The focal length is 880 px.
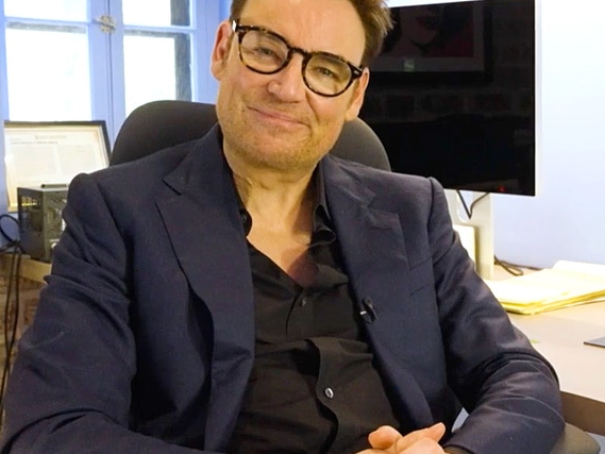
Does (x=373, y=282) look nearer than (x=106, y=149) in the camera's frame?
Yes

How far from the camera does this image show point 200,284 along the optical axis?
1250 millimetres

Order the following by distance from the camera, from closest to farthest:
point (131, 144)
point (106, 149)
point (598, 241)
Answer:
point (131, 144) → point (598, 241) → point (106, 149)

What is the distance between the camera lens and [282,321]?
4.33 feet

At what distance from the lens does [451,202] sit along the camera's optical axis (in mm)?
2107

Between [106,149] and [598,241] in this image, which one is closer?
[598,241]

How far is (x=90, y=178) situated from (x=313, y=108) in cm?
35

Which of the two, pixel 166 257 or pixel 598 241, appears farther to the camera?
pixel 598 241

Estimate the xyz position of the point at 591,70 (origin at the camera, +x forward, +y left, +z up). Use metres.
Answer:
(2.15, -0.70, 0.38)

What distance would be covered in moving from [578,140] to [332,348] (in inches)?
45.7

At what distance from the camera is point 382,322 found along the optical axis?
1.36 meters

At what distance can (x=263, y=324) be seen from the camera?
1.31 meters

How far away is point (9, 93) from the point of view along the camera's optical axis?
255 centimetres

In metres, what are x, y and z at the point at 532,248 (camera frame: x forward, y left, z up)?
(2.32, -0.60, -0.06)

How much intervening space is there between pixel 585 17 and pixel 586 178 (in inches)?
15.4

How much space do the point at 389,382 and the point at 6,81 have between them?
1690 mm

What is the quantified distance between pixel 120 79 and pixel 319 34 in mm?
1572

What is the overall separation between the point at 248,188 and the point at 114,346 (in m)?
0.35

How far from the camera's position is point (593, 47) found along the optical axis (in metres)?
2.14

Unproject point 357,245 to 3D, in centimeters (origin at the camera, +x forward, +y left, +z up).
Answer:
(139, -9, -3)

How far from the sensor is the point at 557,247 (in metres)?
2.26

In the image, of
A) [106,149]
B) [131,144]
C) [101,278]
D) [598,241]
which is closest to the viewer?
[101,278]

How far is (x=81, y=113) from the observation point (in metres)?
2.73
